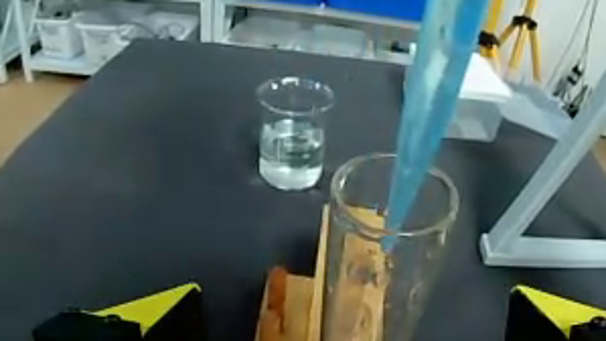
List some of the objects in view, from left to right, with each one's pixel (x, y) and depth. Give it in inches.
1. white storage bin: [59, 37]; 71.6 in
2. glass beaker: [294, 110]; 14.6 in

